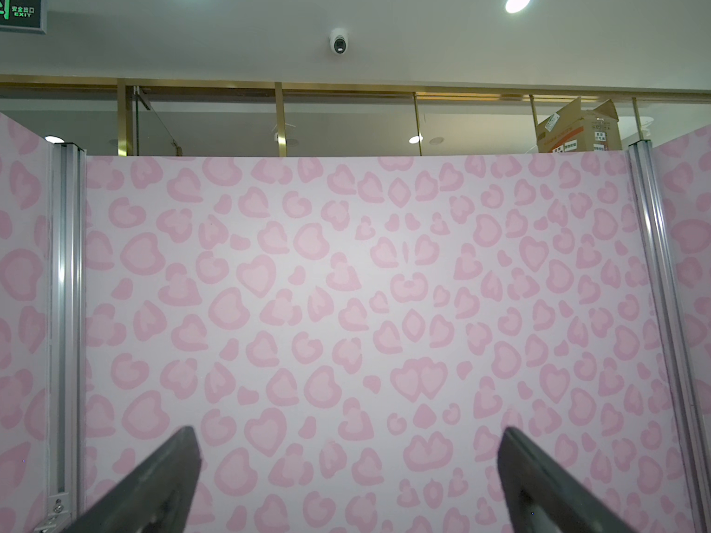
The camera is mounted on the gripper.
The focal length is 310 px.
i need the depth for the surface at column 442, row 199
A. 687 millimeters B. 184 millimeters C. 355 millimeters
A
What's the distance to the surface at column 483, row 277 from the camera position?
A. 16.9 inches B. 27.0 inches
B
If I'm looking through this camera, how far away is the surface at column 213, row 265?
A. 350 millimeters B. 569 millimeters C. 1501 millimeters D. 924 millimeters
B
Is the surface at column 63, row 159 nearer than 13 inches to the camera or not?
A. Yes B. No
B
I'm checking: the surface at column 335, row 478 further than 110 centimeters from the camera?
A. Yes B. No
B
